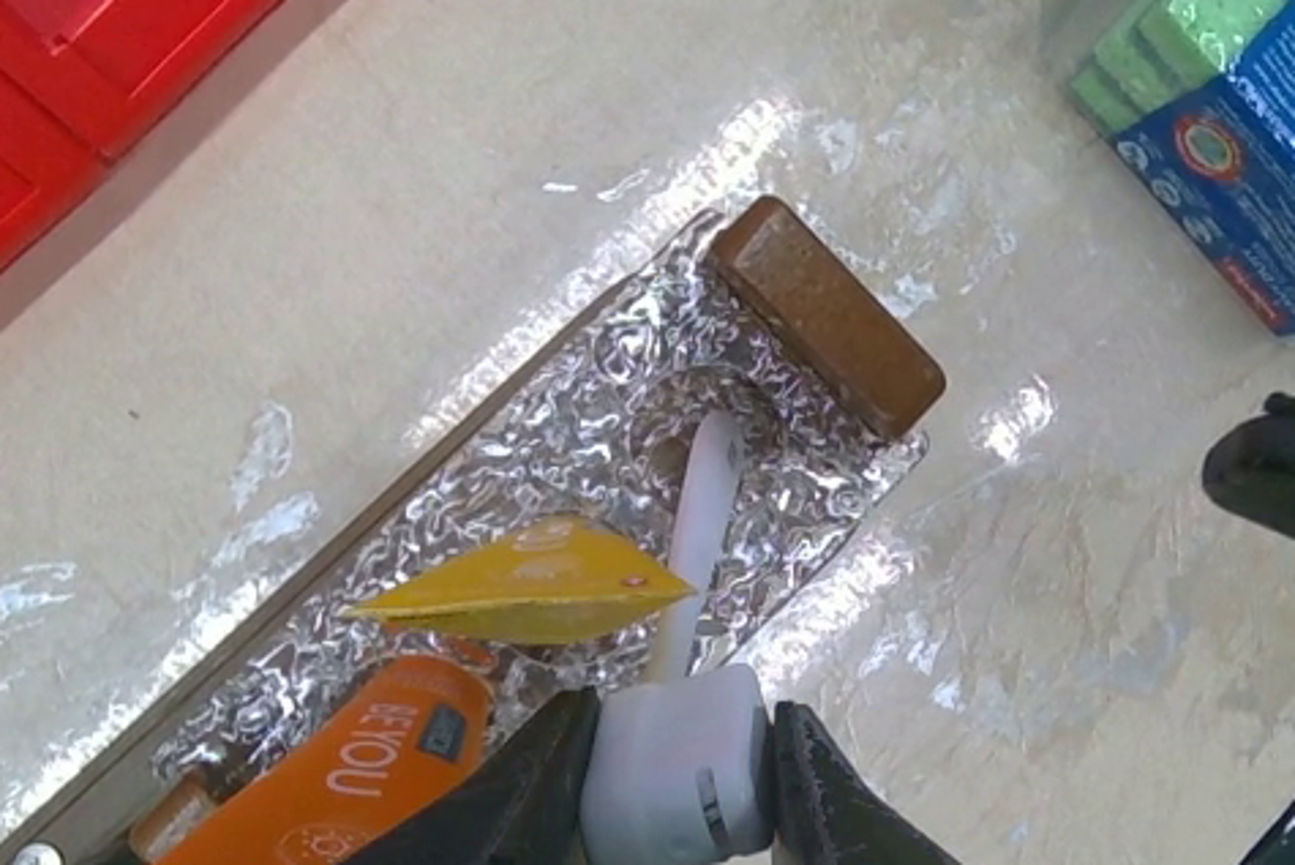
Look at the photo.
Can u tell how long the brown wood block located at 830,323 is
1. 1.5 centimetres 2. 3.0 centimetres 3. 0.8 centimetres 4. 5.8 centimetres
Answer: 4.
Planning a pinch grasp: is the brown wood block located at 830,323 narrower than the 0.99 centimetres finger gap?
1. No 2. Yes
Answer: 1.
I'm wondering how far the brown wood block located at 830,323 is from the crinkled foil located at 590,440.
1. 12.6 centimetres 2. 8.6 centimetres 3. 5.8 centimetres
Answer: 3.
